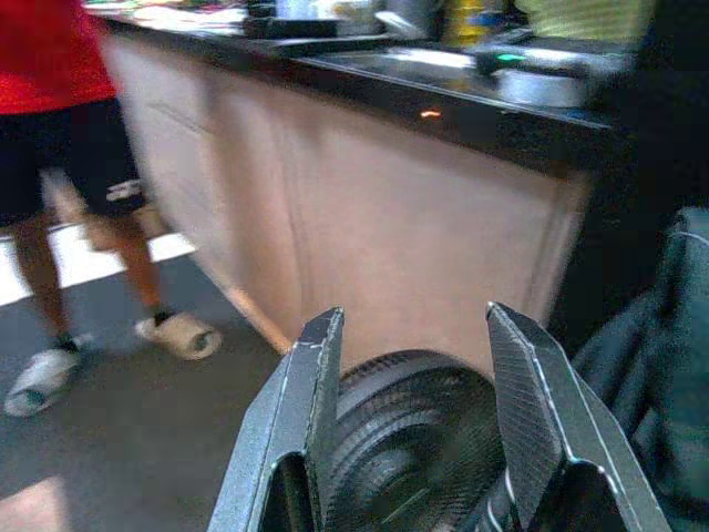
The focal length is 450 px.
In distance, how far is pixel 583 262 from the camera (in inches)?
17.15

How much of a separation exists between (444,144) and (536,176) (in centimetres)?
14.0

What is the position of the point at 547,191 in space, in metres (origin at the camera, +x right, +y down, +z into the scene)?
(0.202, -0.086, 0.496)

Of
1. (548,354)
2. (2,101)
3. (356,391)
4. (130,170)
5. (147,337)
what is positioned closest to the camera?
(548,354)

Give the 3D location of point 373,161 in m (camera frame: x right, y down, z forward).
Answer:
(0.018, -0.174, 0.728)

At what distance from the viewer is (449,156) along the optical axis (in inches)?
23.46

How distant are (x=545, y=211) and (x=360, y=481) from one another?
0.352 metres

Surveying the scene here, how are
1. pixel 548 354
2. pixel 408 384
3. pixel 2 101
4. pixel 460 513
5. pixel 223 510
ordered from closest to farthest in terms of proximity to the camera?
1. pixel 223 510
2. pixel 548 354
3. pixel 408 384
4. pixel 460 513
5. pixel 2 101

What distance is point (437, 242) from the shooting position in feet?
2.197

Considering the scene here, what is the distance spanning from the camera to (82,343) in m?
1.297

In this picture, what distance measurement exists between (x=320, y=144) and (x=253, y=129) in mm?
267

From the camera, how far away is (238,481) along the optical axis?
0.066 meters

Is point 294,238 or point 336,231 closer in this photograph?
point 336,231

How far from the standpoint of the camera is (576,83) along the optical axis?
48.7 cm

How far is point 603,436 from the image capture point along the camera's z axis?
0.228 feet

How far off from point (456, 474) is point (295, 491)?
55.3 centimetres

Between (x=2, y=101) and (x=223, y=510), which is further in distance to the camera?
(x=2, y=101)

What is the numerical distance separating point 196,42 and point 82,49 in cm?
24.6

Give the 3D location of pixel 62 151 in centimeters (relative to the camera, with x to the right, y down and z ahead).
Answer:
(-62.6, -24.8, 94.5)

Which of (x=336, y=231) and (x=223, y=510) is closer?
(x=223, y=510)

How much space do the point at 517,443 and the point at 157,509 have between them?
1.049m

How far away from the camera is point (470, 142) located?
555mm

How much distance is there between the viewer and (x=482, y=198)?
574mm
